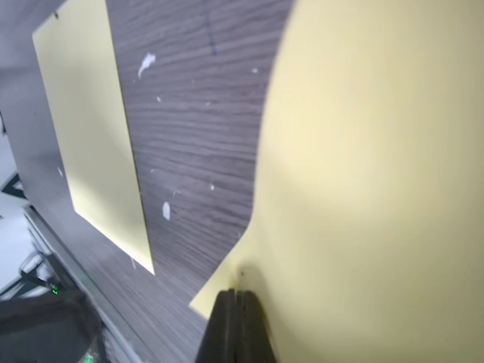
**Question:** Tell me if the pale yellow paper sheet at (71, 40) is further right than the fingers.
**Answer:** no

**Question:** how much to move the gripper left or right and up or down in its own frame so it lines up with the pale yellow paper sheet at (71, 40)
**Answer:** 103 mm left; 73 mm up

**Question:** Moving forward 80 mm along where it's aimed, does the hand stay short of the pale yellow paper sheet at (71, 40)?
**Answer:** yes

